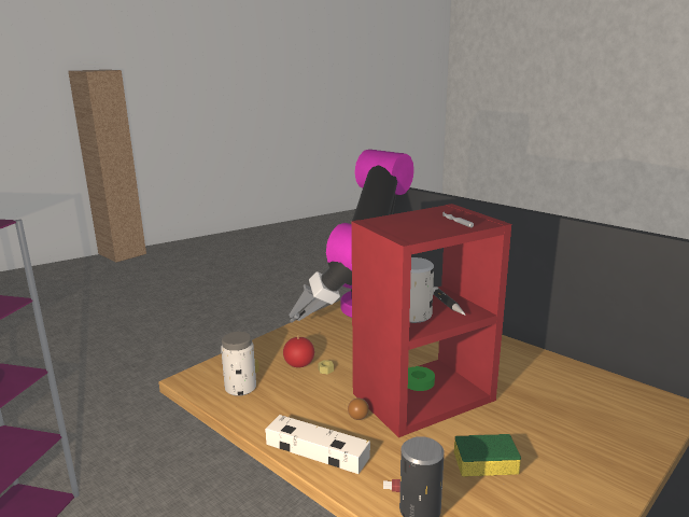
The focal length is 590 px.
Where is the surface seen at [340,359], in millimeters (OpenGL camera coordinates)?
(-9, -240, -1410)

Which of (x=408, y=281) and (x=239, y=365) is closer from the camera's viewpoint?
(x=408, y=281)

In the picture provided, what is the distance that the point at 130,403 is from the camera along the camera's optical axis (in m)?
2.50

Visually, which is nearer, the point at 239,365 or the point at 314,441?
the point at 314,441

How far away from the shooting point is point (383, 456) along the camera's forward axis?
1079mm

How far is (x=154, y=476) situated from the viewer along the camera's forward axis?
2.07 meters

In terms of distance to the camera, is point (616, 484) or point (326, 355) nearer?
point (616, 484)

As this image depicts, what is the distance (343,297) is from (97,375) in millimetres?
1600

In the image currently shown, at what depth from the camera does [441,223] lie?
111.9cm

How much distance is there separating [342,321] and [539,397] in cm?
56.0

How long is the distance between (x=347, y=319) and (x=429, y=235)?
0.61 metres

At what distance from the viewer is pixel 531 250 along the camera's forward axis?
1.40 m

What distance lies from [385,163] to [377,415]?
0.66m

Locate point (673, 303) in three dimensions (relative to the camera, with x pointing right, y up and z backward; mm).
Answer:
(673, -91, -1209)

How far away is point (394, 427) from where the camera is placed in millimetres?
1135

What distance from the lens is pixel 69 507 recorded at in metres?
1.94

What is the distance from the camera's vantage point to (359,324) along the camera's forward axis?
1188 mm
